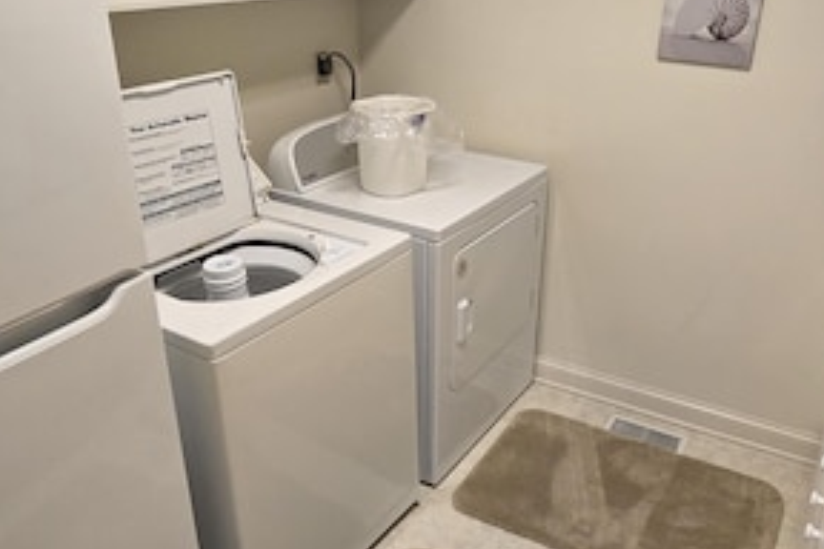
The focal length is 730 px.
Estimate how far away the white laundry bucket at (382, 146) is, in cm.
219.1
